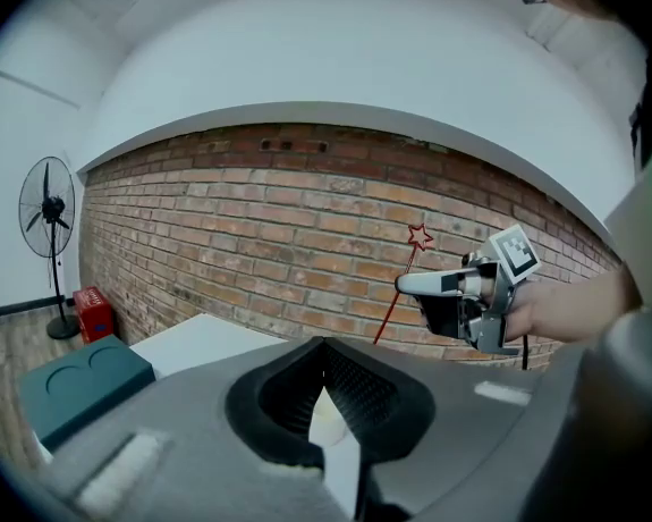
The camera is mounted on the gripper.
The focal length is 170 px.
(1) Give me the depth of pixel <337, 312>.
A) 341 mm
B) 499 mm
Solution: B
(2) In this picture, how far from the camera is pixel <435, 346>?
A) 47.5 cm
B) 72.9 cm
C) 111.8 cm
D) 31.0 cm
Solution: A
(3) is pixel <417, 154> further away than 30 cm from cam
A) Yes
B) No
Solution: A
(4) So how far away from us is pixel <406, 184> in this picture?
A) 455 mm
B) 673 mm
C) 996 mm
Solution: A
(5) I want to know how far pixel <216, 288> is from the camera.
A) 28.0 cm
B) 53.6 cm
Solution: B
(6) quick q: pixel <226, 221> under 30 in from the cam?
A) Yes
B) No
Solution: A
